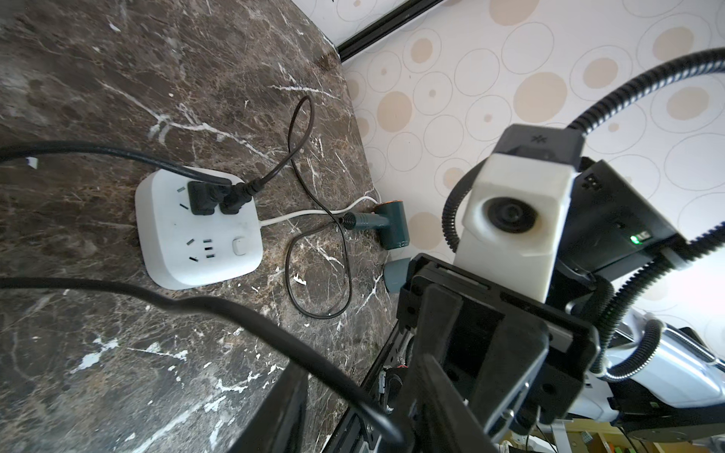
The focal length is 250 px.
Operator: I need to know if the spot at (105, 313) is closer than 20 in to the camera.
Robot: Yes
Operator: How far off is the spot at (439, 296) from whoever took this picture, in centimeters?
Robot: 14.1 cm
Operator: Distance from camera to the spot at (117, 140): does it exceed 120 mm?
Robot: Yes
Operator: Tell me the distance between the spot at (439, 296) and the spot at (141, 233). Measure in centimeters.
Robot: 22.5 cm
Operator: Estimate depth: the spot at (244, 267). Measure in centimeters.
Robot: 24.7 cm
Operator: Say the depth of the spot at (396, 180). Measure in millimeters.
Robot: 755 mm
